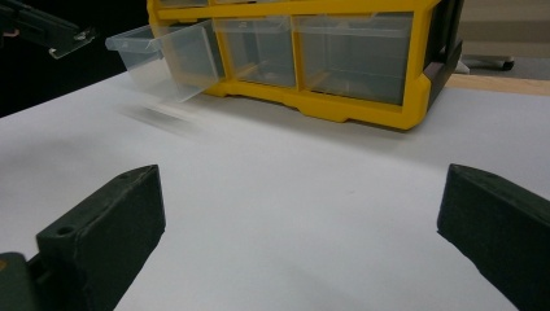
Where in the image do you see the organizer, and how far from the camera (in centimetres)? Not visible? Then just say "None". (337, 58), 28.4 centimetres
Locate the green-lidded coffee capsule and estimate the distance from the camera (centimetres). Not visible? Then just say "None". None
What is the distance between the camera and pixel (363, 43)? Pixel (363, 43) appears at a camera distance of 26.0 centimetres.
